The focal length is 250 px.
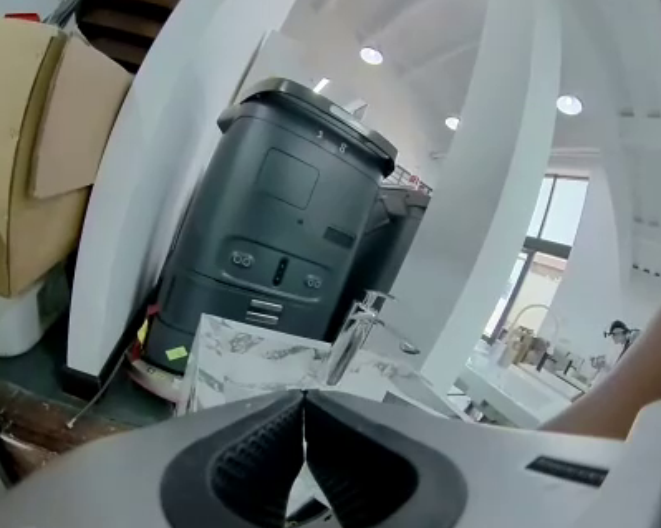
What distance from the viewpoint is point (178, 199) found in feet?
3.193

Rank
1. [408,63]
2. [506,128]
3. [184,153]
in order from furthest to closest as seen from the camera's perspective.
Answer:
[408,63] > [184,153] > [506,128]

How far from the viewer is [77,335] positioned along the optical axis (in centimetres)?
43.4

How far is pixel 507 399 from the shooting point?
0.603 meters

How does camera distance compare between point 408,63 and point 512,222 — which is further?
point 408,63

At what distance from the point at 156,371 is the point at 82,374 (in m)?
0.224

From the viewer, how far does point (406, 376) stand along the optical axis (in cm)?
49.8

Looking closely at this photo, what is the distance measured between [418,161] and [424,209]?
16.562ft

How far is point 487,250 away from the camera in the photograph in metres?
0.586

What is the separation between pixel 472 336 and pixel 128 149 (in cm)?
97.7

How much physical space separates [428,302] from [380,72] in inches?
225.40

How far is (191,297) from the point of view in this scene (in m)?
0.617

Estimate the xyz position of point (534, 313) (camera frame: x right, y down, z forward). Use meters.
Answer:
(4.124, 0.967, 4.350)

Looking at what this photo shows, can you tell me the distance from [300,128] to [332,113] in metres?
0.093

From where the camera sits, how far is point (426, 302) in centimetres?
66.7

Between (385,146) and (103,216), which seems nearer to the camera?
(103,216)

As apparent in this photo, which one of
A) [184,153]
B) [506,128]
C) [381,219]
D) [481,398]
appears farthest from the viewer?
[381,219]

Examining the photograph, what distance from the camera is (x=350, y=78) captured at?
449.3 centimetres

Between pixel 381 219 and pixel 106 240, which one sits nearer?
pixel 106 240

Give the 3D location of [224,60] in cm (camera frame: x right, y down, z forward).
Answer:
(-35.6, -73.2, 69.8)

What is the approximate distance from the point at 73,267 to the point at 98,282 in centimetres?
9.8

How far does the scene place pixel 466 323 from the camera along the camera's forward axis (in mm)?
626

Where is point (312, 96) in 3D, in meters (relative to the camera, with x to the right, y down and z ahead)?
(-0.037, -0.418, 0.558)
